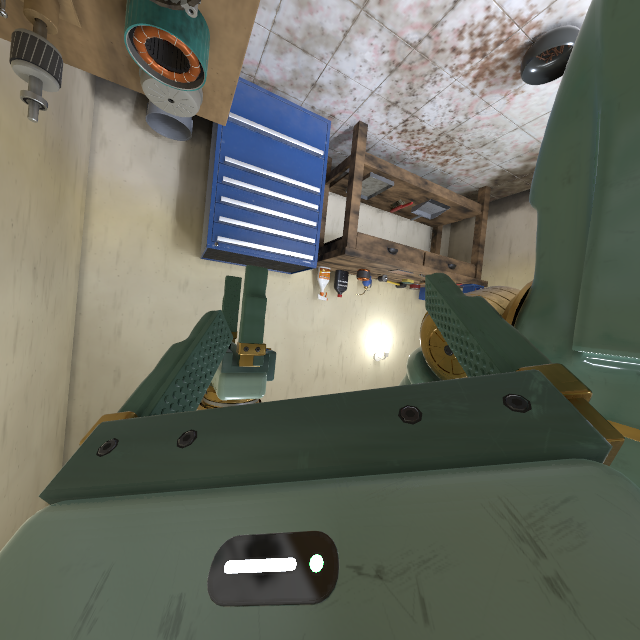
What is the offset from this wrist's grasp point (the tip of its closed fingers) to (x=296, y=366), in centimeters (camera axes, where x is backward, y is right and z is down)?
(-214.8, -19.8, 39.6)

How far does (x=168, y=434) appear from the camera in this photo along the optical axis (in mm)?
66

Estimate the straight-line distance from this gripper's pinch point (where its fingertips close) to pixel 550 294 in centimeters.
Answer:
19.1

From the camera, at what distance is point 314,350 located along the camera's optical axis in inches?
93.32

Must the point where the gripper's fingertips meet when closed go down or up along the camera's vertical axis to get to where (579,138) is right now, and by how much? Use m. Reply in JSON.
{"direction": "up", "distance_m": 0.124}

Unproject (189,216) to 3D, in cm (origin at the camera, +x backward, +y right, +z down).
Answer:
(-186.8, -88.8, -70.4)

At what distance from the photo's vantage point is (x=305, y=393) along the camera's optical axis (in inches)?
92.70

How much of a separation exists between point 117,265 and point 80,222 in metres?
0.280

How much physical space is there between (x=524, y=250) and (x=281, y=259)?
84.32 inches

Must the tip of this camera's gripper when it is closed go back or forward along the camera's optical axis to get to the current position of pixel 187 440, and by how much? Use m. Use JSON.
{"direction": "back", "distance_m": 0.090}

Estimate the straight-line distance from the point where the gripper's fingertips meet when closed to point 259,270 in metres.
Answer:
0.130

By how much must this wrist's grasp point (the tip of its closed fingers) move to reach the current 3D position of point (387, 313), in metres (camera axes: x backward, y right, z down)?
(-2.569, 0.668, -0.058)

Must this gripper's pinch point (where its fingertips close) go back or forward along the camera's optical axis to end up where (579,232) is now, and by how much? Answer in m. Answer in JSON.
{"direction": "forward", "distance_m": 0.046}

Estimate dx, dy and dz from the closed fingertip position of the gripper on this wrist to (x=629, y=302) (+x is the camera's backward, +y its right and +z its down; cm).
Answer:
(-0.2, 17.3, -0.3)

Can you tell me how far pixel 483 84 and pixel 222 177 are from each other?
57.47 inches

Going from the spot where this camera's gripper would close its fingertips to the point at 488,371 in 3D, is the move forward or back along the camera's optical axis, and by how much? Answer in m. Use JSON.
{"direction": "back", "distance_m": 0.066}

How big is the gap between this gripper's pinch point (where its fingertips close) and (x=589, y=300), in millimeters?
167

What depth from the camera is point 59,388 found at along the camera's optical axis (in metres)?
1.488

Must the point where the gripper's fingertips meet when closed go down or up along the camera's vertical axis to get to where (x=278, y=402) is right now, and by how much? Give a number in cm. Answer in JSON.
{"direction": "down", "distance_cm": 2.7}

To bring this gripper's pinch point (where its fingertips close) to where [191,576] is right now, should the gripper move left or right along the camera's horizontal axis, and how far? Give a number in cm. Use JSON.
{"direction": "left", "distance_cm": 2.0}
